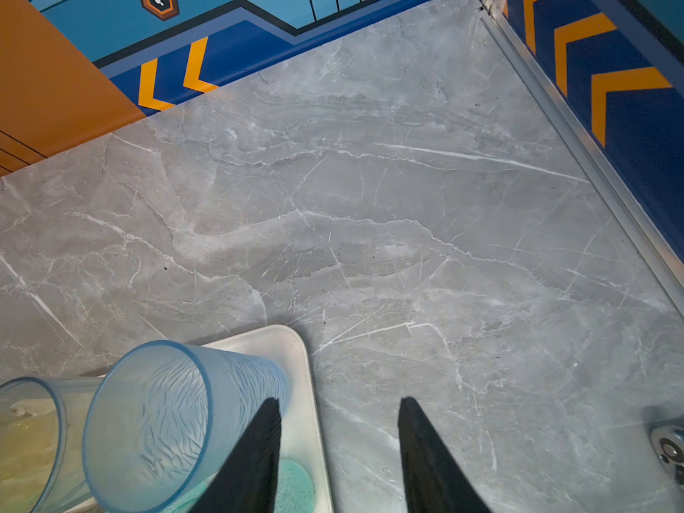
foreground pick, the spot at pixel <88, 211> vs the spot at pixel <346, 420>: the spot at pixel <346, 420>
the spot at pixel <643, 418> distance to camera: 0.233 meters
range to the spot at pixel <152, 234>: 0.390 meters
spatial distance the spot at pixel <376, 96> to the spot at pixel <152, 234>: 0.349 meters
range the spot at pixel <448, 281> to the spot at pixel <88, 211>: 0.508 meters
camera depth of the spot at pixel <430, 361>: 0.276 meters
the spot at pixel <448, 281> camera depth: 0.295 meters
